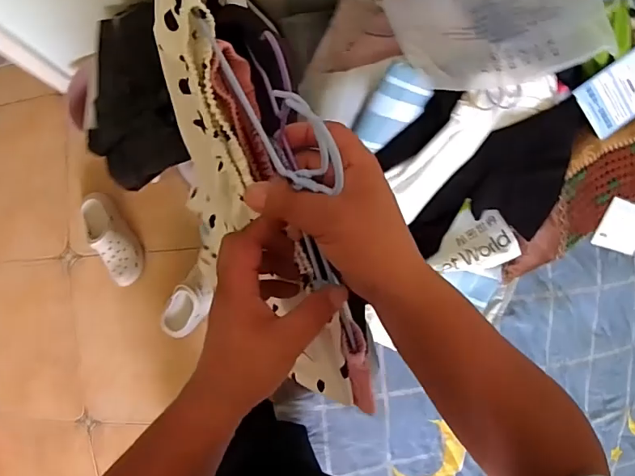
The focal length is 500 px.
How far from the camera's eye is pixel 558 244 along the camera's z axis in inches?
30.70

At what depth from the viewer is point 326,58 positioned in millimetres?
816

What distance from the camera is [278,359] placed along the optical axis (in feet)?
1.114

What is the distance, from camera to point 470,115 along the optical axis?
67.5 cm

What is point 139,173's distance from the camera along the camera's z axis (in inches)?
36.33

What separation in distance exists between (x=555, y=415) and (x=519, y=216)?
0.496 m

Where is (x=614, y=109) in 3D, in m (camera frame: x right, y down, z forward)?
(0.502, -0.217, 0.714)

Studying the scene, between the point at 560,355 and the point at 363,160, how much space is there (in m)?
0.759

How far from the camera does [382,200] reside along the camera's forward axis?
343 mm

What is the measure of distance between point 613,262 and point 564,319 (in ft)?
0.533

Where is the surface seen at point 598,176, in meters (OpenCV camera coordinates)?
(0.492, -0.109, 0.768)

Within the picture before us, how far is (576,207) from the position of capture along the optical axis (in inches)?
30.18

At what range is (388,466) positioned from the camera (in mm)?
876

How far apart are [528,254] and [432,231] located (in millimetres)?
176

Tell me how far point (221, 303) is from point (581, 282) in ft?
2.607

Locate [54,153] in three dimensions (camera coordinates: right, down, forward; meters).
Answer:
(-0.802, -0.259, 1.357)

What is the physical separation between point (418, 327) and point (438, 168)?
43.5cm

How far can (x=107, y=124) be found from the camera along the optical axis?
89.5 centimetres
